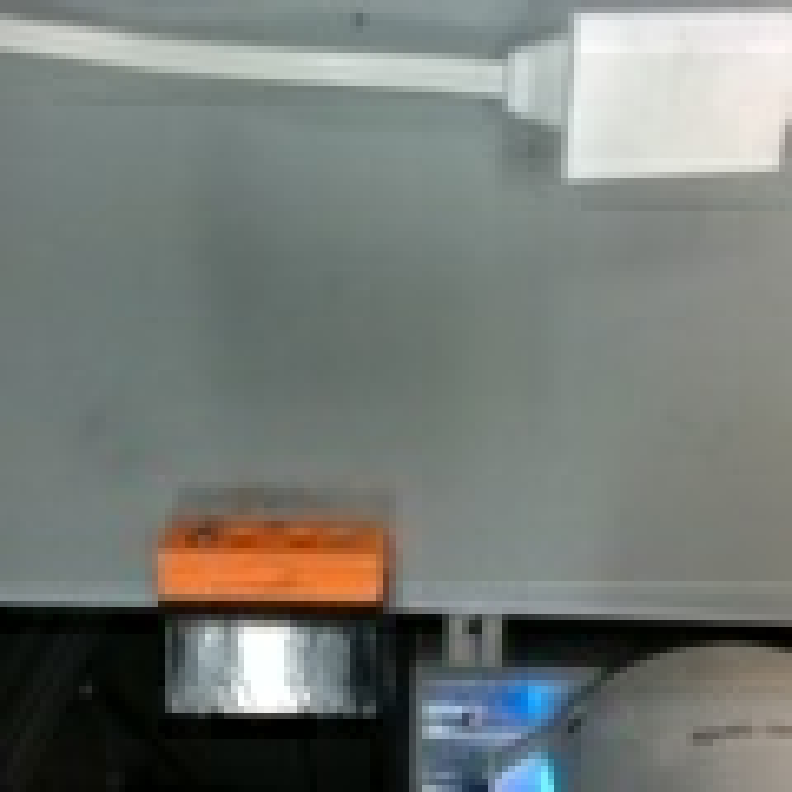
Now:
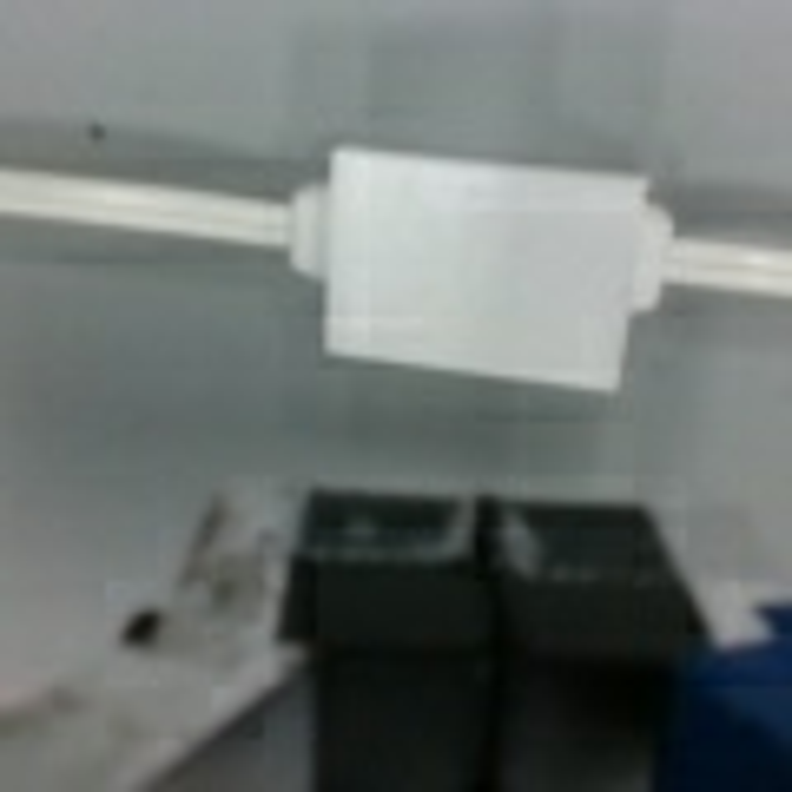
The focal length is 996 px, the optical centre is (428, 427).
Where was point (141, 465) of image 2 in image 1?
[385, 285]
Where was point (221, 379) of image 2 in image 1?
[446, 212]
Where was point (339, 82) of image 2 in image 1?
out of view
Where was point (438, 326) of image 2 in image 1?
[630, 139]
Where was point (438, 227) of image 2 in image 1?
[631, 60]
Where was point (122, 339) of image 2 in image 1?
[373, 184]
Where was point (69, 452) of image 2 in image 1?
[332, 277]
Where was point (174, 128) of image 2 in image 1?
[417, 12]
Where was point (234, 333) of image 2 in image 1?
[457, 174]
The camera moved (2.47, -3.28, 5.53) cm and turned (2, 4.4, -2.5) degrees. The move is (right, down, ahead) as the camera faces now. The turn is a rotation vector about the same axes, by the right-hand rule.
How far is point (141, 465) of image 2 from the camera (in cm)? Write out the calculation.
Same point in image 1: (385, 285)
Lens distortion: small
With the camera's turn undone = (385, 285) rotated by (-2, -4.4, 2.5) degrees = (314, 316)
Parallax in x = 314 − 141 = 173 px
Pixels from centre = 314 − 428 = -114 px
Depth = (focal length × move right − pixels from centre × move ahead) ÷ parallax = (996 × 2.47 − (-114) × 5.53) ÷ 173 = (2460.12 − (-630.42)) ÷ 173 = 3090.54 ÷ 173 = 17.9 cm
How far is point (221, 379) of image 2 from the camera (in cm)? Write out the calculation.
Same point in image 1: (446, 212)
Lens distortion: small
With the camera's turn undone = (446, 212) rotated by (-2, -4.4, 2.5) degrees = (378, 247)
Parallax in x = 378 − 221 = 157 px
Pixels from centre = 378 − 428 = -50 px
Depth = (focal length × move right − pixels from centre × move ahead) ÷ parallax = (996 × 2.47 − (-50) × 5.53) ÷ 157 = (2460.12 − (-276.5)) ÷ 157 = 2736.62 ÷ 157 = 17.4 cm
